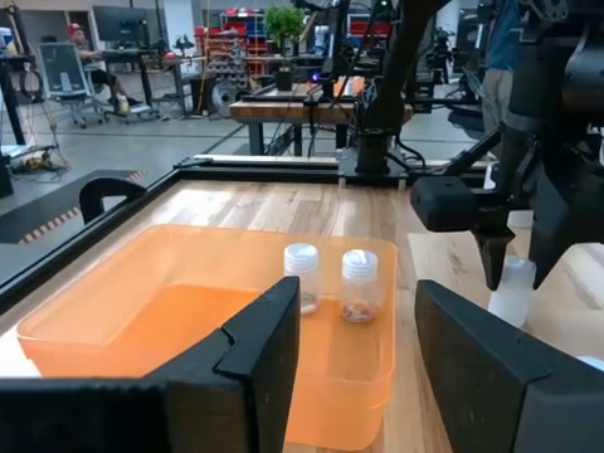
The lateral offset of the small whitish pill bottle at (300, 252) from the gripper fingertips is 3.6 centimetres to the left.
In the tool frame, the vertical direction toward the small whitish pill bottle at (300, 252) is down.
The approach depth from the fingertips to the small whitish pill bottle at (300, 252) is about 25.3 centimetres.
